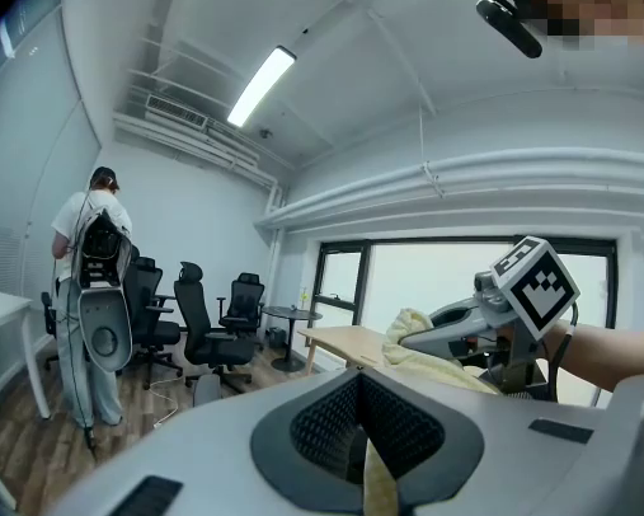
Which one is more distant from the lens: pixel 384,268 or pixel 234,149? Pixel 234,149 is further.
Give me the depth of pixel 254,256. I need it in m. Around 3.60m.
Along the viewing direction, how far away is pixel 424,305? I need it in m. Close to 1.86m.
